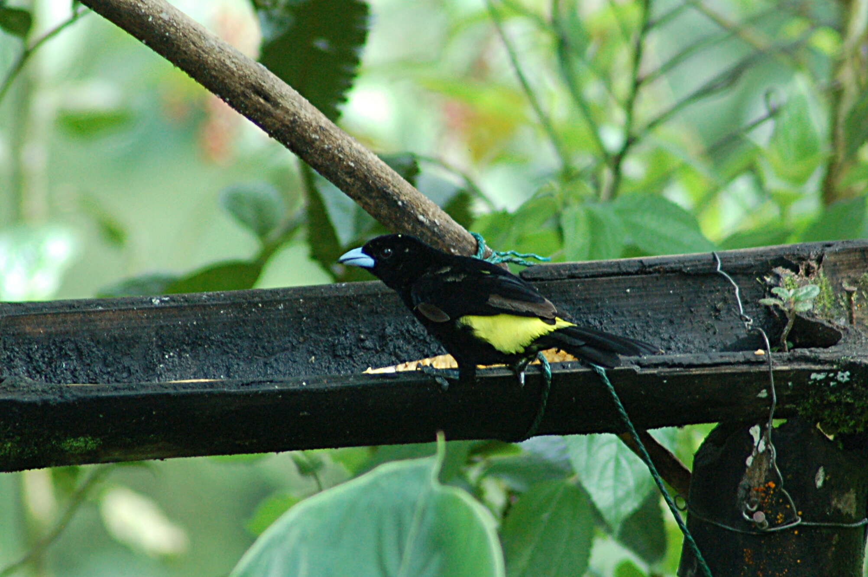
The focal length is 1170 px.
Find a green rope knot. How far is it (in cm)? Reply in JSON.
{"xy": [505, 254], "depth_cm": 69.8}
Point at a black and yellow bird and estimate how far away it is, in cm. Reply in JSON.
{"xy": [483, 307], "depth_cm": 64.8}
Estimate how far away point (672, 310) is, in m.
0.68
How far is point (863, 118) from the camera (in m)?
0.91
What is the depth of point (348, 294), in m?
0.69
